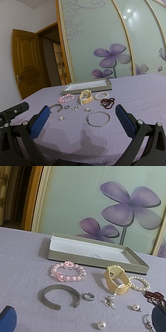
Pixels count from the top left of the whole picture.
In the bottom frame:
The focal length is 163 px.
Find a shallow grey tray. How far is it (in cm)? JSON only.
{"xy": [59, 254], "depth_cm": 40.5}
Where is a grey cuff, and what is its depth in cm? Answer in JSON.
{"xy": [59, 296], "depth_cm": 28.1}
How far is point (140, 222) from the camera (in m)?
0.997
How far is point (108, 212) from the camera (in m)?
0.948
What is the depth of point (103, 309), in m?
0.277
